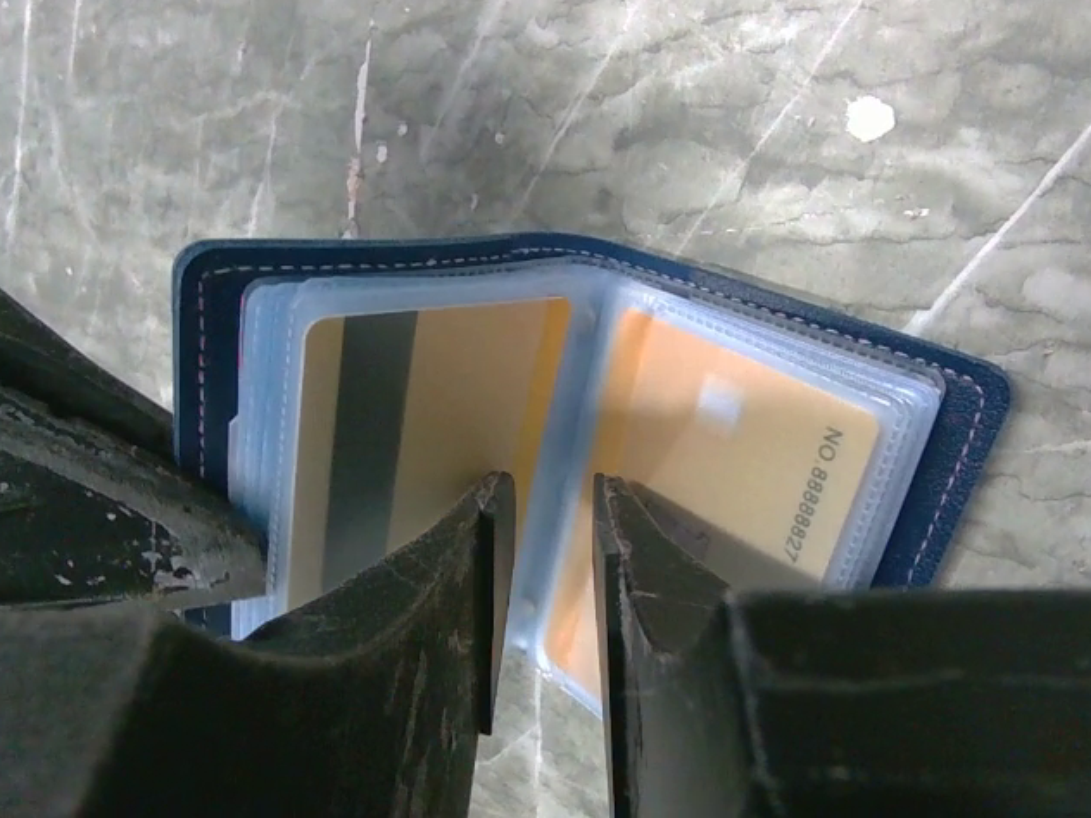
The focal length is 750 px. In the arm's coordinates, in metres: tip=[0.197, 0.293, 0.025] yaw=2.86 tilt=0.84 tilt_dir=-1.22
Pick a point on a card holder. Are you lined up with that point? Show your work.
Card holder: pixel (554, 359)
Spot straight below the gripper: (582, 479)
Offset right in the picture ≈ -0.001 m
Offset up in the picture ≈ 0.027 m
Picture right, in the arm's axes = (cos(yaw), sin(yaw)) = (cos(2.86), sin(2.86)) = (-0.961, 0.278)
Picture up, in the arm's axes = (-sin(yaw), cos(yaw)) = (-0.278, -0.961)
Move = offset right × picture right + offset up × picture up = -0.001 × (-0.961, 0.278) + 0.027 × (-0.278, -0.961) = (-0.007, -0.026) m
Goal = tip + move = (0.197, 0.293) + (-0.007, -0.026) = (0.190, 0.267) m
Distance to move = √((-0.007)² + (-0.026)²) = 0.027 m
Lined up (within 0.02 m)? 0.027 ≥ 0.02, so no
